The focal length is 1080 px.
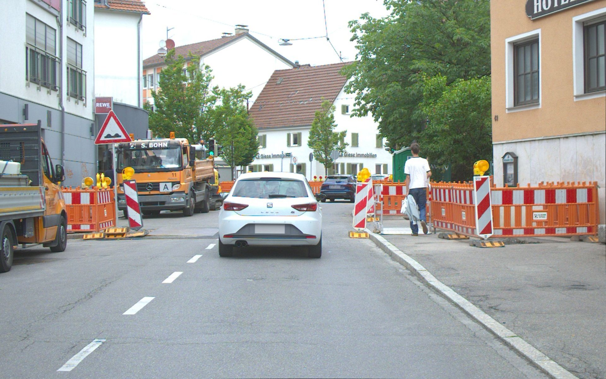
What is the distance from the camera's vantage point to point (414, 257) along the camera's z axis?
17646mm

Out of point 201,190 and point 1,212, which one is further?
point 201,190

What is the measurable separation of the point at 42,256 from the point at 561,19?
36.3 ft

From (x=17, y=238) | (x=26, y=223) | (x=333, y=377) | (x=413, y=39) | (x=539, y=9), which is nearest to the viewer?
(x=333, y=377)

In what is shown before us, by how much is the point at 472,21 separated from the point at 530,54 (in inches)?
438

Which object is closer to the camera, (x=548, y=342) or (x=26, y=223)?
(x=548, y=342)

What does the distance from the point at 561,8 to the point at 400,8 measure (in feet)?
52.6

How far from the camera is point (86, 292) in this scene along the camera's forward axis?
13166 mm

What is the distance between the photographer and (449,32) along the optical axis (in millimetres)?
34599

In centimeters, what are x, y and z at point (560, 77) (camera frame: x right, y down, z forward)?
(521, -216, 2169)

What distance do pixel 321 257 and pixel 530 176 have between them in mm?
7161

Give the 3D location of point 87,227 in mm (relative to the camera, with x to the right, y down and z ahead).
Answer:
(-4719, 930, 23936)

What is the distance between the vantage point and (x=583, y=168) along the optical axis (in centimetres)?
2099

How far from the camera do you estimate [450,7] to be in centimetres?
3560

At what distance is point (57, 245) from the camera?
1947cm

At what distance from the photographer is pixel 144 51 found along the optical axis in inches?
2333

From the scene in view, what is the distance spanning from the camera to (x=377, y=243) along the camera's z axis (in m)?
22.8

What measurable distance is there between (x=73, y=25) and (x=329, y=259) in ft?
80.9

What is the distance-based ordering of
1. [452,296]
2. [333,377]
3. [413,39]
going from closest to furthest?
[333,377]
[452,296]
[413,39]

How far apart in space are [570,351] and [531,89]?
15.2 m

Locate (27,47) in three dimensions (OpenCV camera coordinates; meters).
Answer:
(-8.58, -4.30, 33.89)

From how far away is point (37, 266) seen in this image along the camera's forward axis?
56.2 feet

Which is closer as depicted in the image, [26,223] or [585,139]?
[26,223]
